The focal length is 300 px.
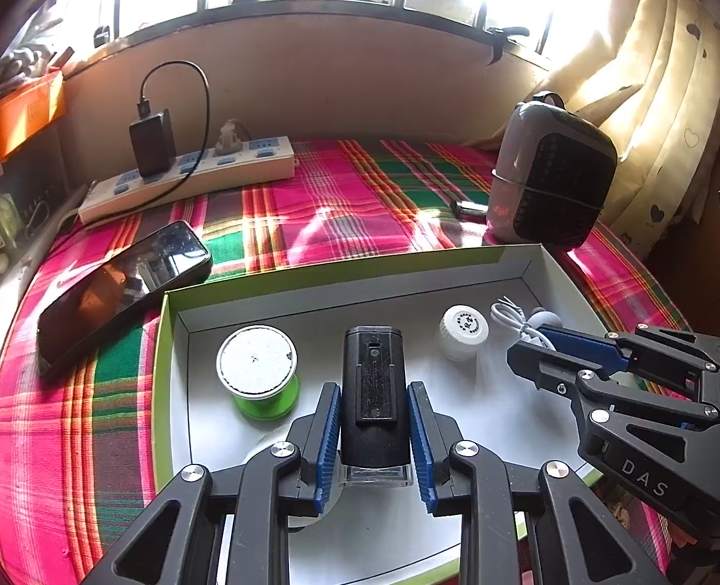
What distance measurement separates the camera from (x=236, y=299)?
0.148 meters

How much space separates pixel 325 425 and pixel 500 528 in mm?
62

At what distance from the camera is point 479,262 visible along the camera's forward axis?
0.184 metres

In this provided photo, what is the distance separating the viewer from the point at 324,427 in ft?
0.287

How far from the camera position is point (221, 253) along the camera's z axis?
0.667 feet

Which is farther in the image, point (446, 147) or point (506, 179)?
point (446, 147)

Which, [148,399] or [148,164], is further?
[148,164]

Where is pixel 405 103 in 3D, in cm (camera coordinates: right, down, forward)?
(6.6, -29.3, 39.8)

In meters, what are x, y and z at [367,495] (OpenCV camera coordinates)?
(0.002, 0.087, 0.109)

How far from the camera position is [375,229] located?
23.8 cm

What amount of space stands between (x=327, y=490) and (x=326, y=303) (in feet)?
0.362

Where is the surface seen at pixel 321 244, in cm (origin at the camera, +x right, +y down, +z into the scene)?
(-2.8, -3.5, 21.6)

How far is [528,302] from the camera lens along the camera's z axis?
196 mm

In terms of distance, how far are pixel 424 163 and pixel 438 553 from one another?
15.33 inches

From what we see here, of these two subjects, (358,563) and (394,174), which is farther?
(394,174)

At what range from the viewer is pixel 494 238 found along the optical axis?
0.816 feet

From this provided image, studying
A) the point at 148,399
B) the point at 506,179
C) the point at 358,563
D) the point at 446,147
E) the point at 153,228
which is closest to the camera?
the point at 358,563

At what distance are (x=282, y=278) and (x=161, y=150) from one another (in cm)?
23.5

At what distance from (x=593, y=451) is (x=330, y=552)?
10.8 cm

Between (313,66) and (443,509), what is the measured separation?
46.9cm

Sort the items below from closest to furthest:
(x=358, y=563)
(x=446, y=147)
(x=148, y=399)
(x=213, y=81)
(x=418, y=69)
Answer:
(x=358, y=563), (x=148, y=399), (x=213, y=81), (x=418, y=69), (x=446, y=147)

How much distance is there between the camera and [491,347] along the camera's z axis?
0.549ft

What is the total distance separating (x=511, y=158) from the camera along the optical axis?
7.79 inches
